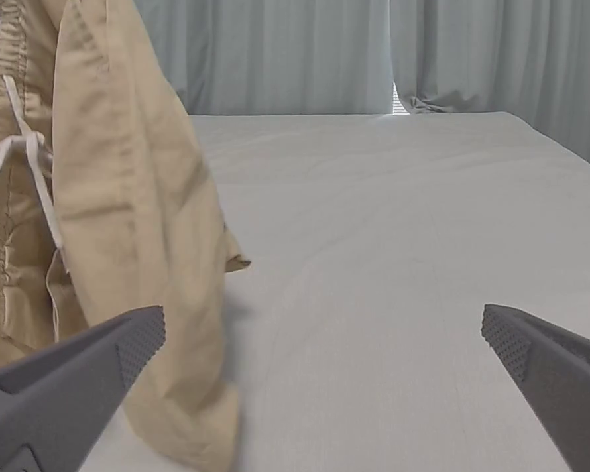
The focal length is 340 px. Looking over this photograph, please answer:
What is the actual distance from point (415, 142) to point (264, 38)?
0.763 m

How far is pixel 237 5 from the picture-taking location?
3.846 feet

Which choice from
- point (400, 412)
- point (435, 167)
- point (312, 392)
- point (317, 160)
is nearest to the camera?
point (400, 412)

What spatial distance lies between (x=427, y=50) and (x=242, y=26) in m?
0.782

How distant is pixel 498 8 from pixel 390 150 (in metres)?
0.841

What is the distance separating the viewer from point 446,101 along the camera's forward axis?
4.197ft

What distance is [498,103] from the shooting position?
1.286m

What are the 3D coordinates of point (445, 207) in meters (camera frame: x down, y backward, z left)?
(-0.050, -0.685, -0.315)

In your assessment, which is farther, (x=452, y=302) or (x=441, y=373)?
(x=452, y=302)

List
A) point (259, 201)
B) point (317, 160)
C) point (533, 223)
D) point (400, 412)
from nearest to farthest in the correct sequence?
1. point (400, 412)
2. point (533, 223)
3. point (259, 201)
4. point (317, 160)

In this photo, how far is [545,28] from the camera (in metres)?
1.037

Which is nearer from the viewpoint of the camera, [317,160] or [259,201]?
[259,201]

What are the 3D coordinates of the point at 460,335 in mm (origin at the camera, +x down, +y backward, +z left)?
(135, -418, -206)

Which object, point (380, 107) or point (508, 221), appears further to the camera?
point (380, 107)

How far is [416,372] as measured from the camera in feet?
1.269

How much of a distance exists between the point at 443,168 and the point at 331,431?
2.334 feet

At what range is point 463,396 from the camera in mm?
352

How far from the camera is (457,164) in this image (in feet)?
2.818

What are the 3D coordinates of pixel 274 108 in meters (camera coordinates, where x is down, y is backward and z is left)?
(-0.547, -1.424, 0.097)

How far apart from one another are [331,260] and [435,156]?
548mm

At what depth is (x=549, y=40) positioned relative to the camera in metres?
1.068

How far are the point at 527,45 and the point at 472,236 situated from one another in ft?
3.725

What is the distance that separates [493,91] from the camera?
1.263m
